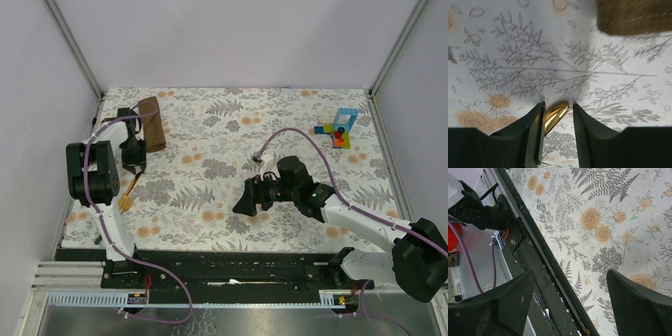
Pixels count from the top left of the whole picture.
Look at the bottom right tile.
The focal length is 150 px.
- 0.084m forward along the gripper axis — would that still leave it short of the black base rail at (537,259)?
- yes
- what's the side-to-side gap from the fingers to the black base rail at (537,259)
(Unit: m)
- 0.08m left
